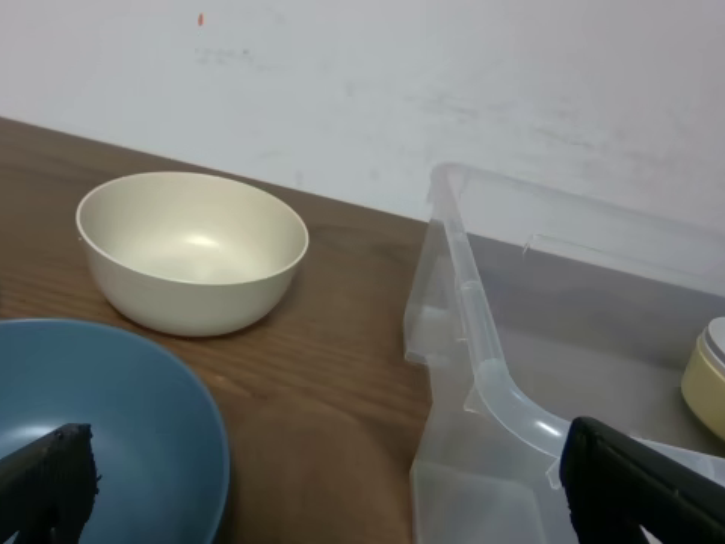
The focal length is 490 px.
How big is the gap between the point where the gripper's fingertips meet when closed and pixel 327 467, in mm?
209

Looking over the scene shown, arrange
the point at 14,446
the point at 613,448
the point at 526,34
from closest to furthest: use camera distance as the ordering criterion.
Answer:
the point at 613,448
the point at 14,446
the point at 526,34

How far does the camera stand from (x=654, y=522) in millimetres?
64

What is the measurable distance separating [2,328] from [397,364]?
0.263m

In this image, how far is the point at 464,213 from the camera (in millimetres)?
406

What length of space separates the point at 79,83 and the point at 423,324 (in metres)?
0.507

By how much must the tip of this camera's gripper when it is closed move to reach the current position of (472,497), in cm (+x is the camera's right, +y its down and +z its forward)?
(5.5, 6.2, 11.8)

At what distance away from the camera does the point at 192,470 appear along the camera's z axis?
0.732ft

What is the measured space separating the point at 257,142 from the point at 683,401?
1.667 feet

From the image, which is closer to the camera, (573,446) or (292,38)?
(573,446)

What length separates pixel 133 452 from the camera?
246mm

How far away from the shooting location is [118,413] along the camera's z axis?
250 millimetres

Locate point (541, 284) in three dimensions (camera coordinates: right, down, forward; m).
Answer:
(0.154, 0.011, 0.439)

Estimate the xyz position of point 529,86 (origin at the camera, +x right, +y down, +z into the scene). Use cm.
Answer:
(18.1, -20.2, 55.2)

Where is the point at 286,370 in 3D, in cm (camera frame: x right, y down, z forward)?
(-5.5, 7.0, 34.6)

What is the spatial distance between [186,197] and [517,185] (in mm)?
279

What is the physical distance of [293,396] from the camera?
1.074 feet

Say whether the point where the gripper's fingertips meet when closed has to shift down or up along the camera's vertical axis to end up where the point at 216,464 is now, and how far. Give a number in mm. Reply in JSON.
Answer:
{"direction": "down", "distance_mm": 48}

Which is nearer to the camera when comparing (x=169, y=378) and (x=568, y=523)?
(x=568, y=523)

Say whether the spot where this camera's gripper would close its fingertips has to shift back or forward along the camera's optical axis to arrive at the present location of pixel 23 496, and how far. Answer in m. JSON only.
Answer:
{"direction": "back", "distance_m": 0.025}

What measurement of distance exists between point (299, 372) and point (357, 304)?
0.109 metres

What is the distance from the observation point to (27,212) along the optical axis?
42.5 centimetres

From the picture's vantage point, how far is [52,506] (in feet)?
0.253

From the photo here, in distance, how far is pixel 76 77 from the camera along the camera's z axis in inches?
22.10

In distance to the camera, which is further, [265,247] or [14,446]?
[265,247]

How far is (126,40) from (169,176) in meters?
0.247

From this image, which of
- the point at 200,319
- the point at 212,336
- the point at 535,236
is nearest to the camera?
the point at 200,319
